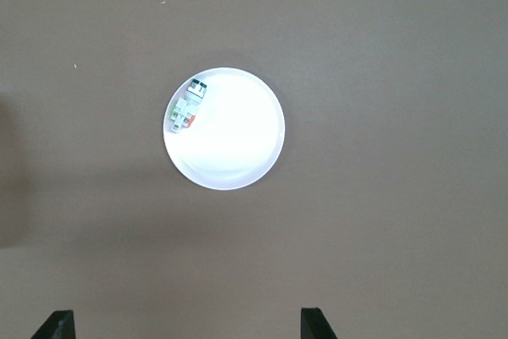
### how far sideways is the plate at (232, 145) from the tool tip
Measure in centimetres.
right: 4.4 centimetres

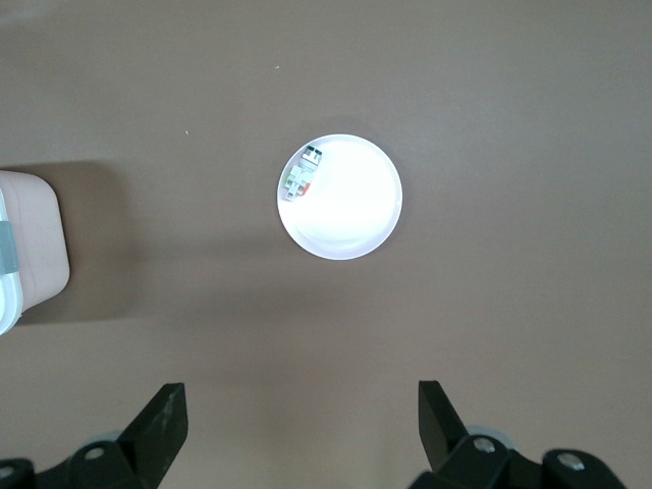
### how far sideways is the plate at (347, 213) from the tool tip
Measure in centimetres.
right: 4.5 centimetres

